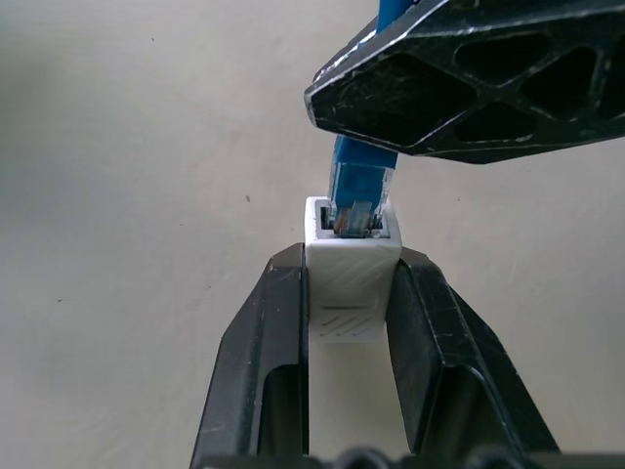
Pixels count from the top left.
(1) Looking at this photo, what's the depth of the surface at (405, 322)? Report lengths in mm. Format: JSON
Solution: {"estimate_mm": 76}
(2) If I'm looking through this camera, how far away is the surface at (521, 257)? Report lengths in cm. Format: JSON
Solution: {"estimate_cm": 12}
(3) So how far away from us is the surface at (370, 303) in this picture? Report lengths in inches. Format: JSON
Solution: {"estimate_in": 4}
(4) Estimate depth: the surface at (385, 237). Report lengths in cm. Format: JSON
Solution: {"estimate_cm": 8}
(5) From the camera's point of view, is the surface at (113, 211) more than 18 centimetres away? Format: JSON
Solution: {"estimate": false}
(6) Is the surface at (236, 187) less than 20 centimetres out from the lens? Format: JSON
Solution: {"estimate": true}
